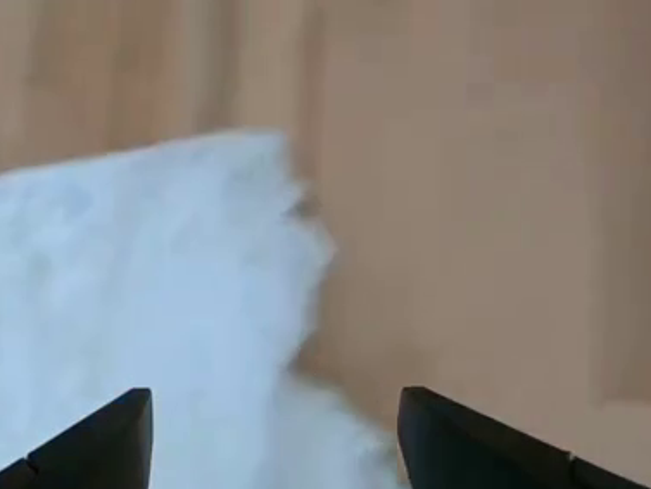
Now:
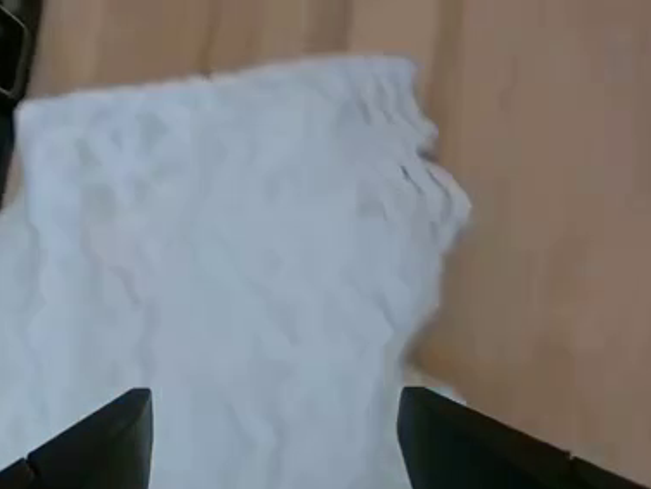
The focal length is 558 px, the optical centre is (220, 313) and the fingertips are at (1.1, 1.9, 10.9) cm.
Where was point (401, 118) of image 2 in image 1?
[282, 180]
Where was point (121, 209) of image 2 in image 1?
[56, 265]
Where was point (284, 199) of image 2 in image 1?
[189, 250]
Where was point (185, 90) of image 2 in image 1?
[103, 165]
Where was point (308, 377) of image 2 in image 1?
[219, 390]
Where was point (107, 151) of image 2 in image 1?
[40, 219]
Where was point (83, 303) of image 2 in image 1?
[33, 345]
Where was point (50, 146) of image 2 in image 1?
out of view
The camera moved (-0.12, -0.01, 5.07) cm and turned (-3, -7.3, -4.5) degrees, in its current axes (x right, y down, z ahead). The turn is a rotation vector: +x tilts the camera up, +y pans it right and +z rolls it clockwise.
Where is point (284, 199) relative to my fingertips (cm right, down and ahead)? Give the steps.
In image 1: (189, 250)
Lens distortion: small
Corrected for the turn = (189, 250) rotated by (3, 7.3, 4.5) degrees = (266, 221)
Shift in y = 221 − 199 = 22 px
Pixels from centre = 221 − 313 = -92 px
Depth = (focal length × move down − pixels from centre × move ahead) ÷ shift = (558 × (-0.01) − (-92) × 5.07) ÷ 22 = (-5.58 − (-466.44)) ÷ 22 = 460.86 ÷ 22 = 20.9 cm
Right of the camera = (x − centre x) × depth ÷ focal length = (284 − 220) × 20.9 ÷ 558 = 2.4 cm
Down from the camera = (y − centre y) × depth ÷ focal length = (199 − 313) × 20.9 ÷ 558 = -4.3 cm
Offset = (right, down, depth) − fingertips = (2.4, -4.3, 20.9) − (1.1, 1.9, 10.9) = (1.3, -6.2, 10.0) cm
Between the fingers? no
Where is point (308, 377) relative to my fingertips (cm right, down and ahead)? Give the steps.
In image 1: (219, 390)
Lens distortion: small
Corrected for the turn = (219, 390) rotated by (3, 7.3, 4.5) degrees = (285, 363)
Shift in x = 285 − 308 = -23 px
Pixels from centre = 285 − 220 = 65 px
Depth = (focal length × move right − pixels from centre × move ahead) ÷ shift = (558 × (-0.12) − 65 × 5.07) ÷ (-23) = (-66.96 − 329.55) ÷ (-23) = -396.51 ÷ (-23) = 17.2 cm
Right of the camera = (x − centre x) × depth ÷ focal length = (308 − 220) × 17.2 ÷ 558 = 2.7 cm
Down from the camera = (y − centre y) × depth ÷ focal length = (377 − 313) × 17.2 ÷ 558 = 2.0 cm
Offset = (right, down, depth) − fingertips = (2.7, 2.0, 17.2) − (1.1, 1.9, 10.9) = (1.6, 0.1, 6.3) cm
Between the fingers? no
